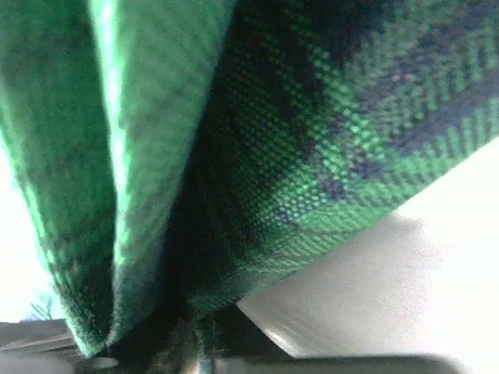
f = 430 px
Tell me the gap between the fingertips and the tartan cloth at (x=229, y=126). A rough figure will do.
8 cm
